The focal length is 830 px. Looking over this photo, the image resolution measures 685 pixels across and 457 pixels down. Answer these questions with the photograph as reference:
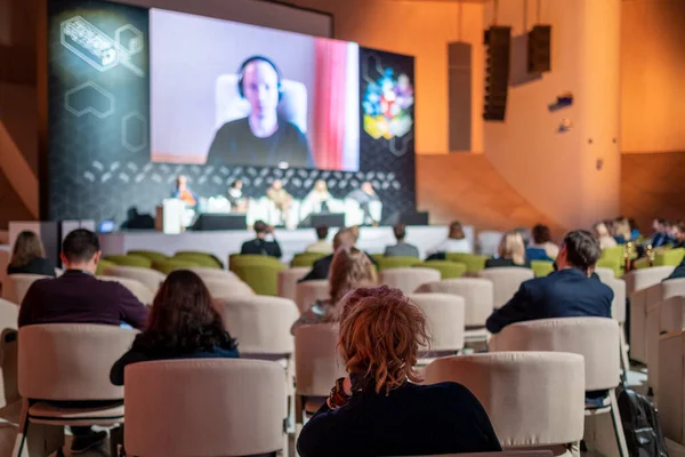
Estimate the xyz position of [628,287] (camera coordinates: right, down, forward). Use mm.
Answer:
(2071, 426, 6008)

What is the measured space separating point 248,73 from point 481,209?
6.41 m

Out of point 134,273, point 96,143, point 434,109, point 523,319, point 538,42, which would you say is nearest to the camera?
point 523,319

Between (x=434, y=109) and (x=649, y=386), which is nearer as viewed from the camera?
(x=649, y=386)

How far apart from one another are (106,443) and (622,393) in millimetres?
2286

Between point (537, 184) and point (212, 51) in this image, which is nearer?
point (212, 51)

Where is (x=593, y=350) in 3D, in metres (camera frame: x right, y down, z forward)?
(0.93, 0.45, 3.09)

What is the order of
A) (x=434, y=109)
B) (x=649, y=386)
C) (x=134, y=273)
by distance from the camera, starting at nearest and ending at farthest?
(x=649, y=386) < (x=134, y=273) < (x=434, y=109)

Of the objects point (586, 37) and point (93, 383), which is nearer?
point (93, 383)

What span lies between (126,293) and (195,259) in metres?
3.96

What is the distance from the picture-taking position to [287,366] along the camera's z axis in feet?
13.4

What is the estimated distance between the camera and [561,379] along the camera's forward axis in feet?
8.04

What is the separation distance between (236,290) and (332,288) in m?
1.26

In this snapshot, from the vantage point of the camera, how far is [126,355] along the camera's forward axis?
2770mm

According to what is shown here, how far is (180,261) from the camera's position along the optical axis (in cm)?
710

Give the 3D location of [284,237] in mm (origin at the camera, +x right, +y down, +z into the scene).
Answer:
(-843, 125, 12125)

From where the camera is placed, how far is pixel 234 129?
46.5 feet

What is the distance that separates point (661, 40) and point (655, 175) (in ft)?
9.31

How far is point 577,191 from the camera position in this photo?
1578cm

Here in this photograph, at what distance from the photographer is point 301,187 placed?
1508 cm

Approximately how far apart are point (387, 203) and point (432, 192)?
2.04 meters

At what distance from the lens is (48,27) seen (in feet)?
39.9

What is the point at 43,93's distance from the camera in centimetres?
1228
